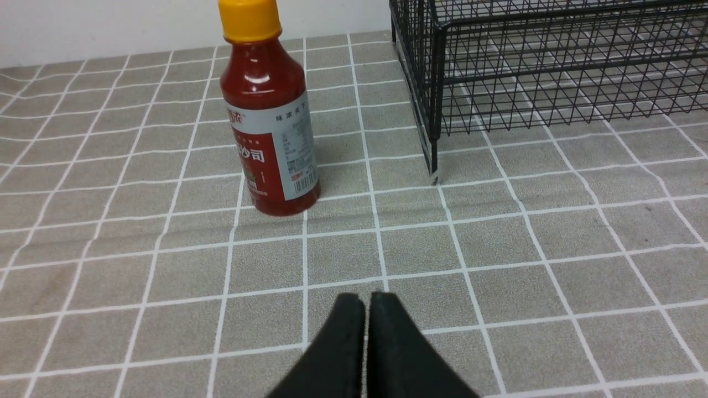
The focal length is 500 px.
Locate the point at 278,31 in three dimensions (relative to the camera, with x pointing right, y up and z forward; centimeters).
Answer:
(-4.1, 9.2, 26.3)

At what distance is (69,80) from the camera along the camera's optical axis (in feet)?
1.63

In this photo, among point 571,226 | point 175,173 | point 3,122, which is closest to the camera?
point 571,226

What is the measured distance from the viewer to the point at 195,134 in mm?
418

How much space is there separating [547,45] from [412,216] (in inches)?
11.10

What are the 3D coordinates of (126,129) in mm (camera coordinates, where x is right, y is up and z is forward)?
(-196, 65, 428)

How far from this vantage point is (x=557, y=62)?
0.47 metres

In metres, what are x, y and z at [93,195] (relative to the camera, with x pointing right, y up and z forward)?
(-0.191, 0.007, 0.365)

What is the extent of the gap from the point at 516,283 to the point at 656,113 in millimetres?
229

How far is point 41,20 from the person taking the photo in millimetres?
503

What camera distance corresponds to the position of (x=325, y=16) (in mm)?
531

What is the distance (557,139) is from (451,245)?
145 millimetres

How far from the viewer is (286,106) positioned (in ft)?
0.92

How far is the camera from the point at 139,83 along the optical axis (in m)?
0.49

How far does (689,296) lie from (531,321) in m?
0.09

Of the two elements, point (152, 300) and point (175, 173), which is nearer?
point (152, 300)

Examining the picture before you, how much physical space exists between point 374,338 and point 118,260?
0.873 ft

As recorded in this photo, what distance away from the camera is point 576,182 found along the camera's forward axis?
0.35 m

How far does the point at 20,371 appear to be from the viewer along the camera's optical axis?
0.853 feet

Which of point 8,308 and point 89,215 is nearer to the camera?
point 8,308

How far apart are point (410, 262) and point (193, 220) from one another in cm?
15.0

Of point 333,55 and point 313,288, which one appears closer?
point 313,288

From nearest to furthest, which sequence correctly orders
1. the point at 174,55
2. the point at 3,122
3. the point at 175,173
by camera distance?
1. the point at 175,173
2. the point at 3,122
3. the point at 174,55
